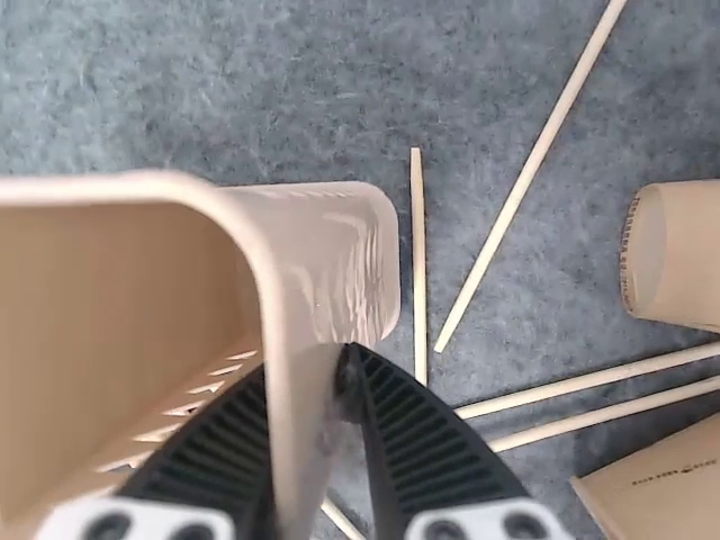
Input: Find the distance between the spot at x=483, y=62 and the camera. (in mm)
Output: The depth of the spot at x=483, y=62 is 220 millimetres.
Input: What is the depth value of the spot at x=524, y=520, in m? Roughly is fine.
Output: Along the camera's viewing axis, the spot at x=524, y=520 is 0.08 metres out.
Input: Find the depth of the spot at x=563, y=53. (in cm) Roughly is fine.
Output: Seen from the camera, the spot at x=563, y=53 lies at a depth of 22 centimetres.
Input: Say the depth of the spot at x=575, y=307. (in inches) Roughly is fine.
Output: The camera sees the spot at x=575, y=307 at a depth of 9 inches.
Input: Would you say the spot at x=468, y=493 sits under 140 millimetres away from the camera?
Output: yes
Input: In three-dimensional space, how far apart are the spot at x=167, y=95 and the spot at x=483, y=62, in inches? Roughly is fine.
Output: The spot at x=167, y=95 and the spot at x=483, y=62 sit about 6 inches from each other.
